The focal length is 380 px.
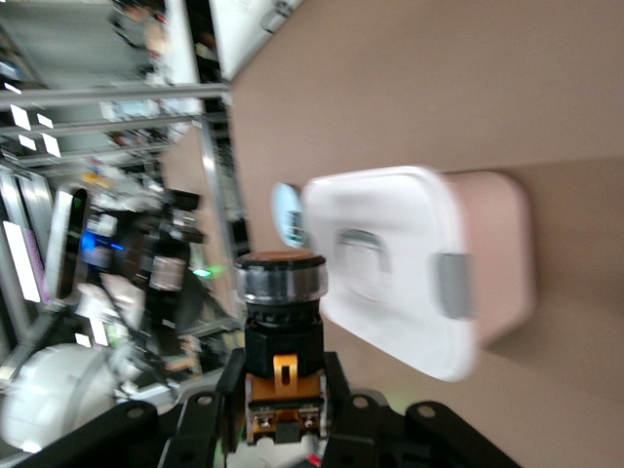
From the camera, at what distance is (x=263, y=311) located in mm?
148

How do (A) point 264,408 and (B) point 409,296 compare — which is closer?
(A) point 264,408

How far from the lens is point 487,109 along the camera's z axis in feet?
1.518

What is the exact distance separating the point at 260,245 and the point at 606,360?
1.187m

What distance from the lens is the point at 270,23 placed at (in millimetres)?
973

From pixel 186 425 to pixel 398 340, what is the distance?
0.376 meters

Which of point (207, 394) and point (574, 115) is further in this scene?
point (574, 115)

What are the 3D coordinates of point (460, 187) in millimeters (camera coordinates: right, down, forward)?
(148, -49, 382)

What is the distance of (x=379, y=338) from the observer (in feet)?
1.597

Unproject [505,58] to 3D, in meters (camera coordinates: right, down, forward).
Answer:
(0.219, -0.202, 0.428)

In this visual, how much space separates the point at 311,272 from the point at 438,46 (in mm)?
482

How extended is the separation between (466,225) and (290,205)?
724 mm

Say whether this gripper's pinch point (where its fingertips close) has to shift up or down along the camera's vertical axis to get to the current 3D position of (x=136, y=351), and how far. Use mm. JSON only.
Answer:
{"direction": "down", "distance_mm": 68}

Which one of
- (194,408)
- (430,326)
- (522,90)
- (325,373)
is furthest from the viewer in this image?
(522,90)

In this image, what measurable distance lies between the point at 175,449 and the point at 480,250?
363 mm

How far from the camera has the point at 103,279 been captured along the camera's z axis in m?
0.413

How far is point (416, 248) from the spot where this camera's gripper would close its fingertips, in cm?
25.5

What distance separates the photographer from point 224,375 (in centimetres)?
13.6

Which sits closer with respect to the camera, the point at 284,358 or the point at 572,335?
the point at 284,358

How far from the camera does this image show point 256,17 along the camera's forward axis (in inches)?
41.07

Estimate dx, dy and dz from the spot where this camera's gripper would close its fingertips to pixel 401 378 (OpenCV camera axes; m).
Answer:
(0.186, 0.230, 0.598)

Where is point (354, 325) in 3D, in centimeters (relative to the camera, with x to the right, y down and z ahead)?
(5.7, 12.9, 54.3)

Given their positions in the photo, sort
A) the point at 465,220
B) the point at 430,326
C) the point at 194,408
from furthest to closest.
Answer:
the point at 430,326, the point at 465,220, the point at 194,408

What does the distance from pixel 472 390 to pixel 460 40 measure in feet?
1.656

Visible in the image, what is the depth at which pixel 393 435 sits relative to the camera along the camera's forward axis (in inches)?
4.23

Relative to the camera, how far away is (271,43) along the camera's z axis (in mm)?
993

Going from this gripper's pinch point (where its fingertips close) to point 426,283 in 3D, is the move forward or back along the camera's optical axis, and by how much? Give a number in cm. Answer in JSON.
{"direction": "forward", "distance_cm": 21.9}
